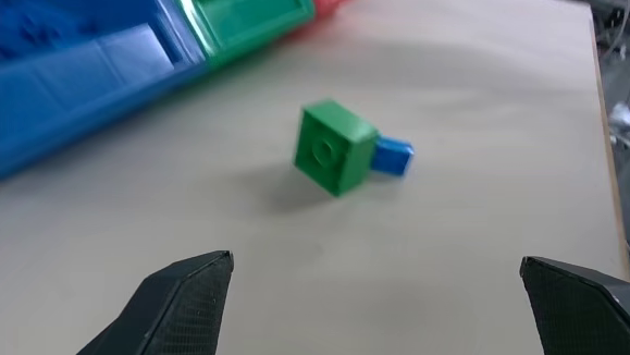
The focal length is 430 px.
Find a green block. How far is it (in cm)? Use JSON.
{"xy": [337, 141], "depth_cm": 19.4}
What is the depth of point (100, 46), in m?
0.163
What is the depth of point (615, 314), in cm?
6.9
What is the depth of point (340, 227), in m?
0.197
